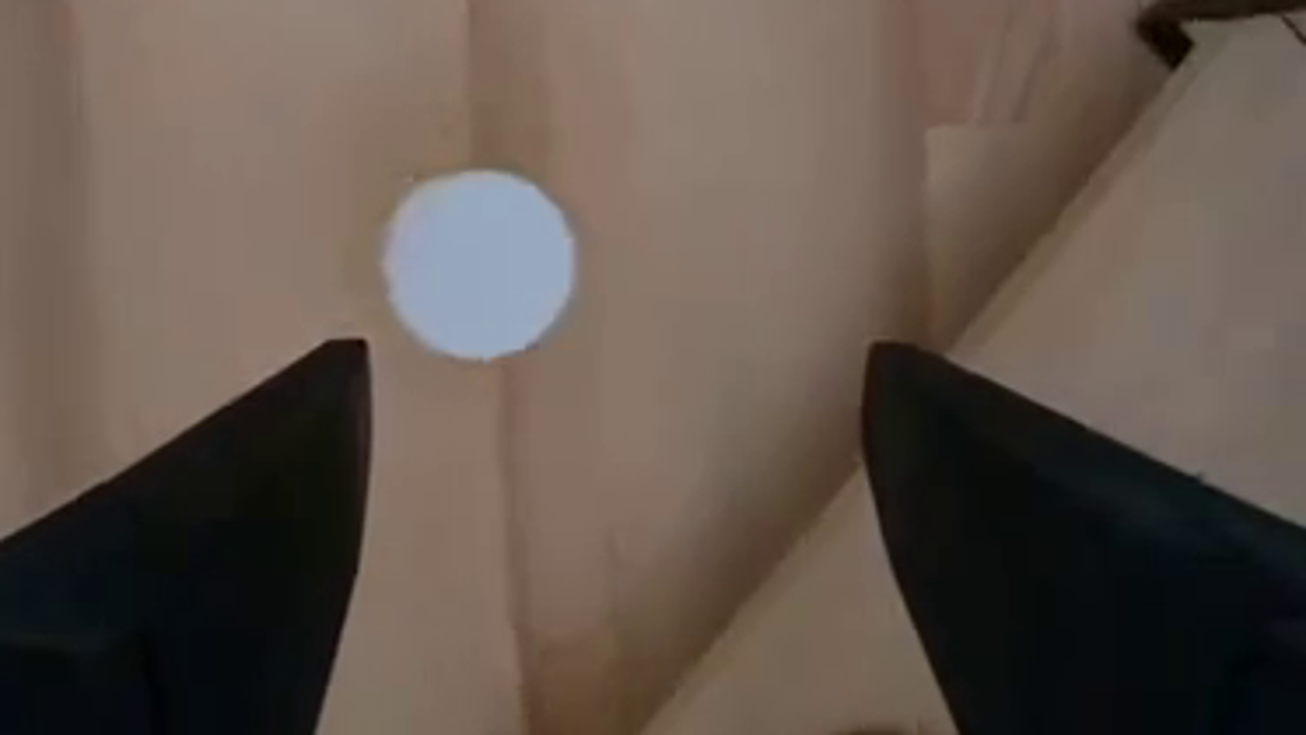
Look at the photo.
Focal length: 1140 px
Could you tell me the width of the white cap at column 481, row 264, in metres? 0.045 m
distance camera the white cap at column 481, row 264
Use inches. 10.5 in
